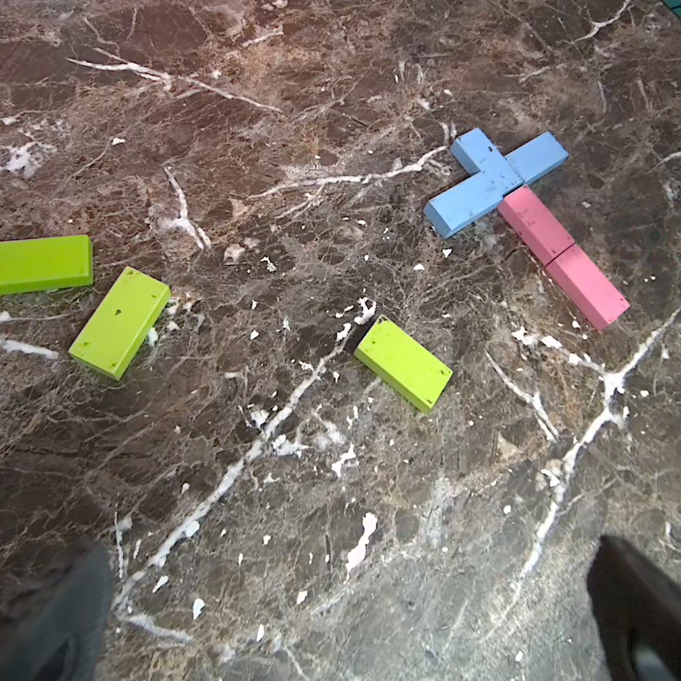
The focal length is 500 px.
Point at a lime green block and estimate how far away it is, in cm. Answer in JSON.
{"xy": [107, 343], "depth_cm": 29.6}
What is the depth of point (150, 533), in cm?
27.2
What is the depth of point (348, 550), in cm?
28.8
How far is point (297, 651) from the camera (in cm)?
26.2
